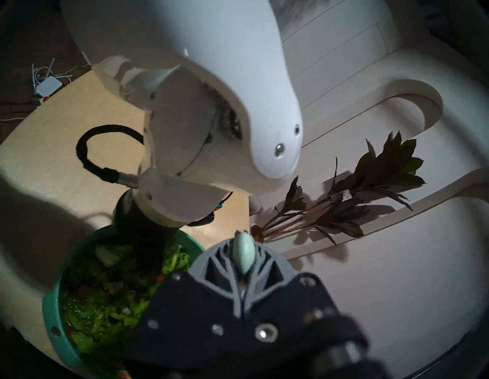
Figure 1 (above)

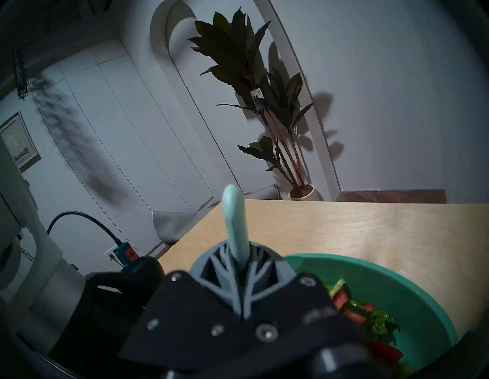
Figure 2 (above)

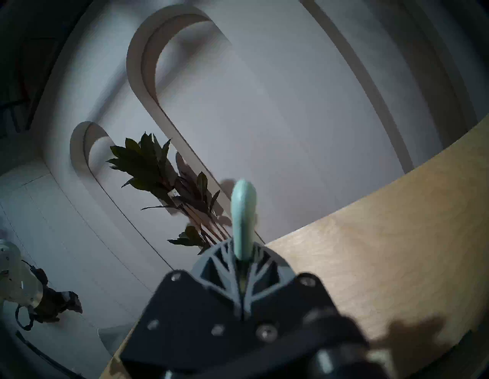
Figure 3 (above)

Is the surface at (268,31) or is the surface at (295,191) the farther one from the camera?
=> The surface at (295,191)
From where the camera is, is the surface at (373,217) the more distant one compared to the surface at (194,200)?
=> No
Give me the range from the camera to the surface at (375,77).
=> 1.11 m
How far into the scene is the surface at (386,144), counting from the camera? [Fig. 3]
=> 1.10 m
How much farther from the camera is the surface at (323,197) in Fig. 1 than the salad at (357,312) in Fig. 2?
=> 1.38 m
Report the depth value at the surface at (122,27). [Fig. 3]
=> 1.16 m
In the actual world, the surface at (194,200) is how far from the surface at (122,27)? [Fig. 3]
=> 1.51 m
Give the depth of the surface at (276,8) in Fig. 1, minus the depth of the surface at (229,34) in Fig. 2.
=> 0.59 m
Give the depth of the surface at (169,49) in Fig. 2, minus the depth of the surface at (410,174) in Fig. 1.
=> 0.92 m
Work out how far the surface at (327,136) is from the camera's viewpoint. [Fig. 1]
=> 2.09 m
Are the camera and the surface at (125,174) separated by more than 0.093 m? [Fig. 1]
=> Yes
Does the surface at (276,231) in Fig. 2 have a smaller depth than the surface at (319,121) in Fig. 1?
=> Yes
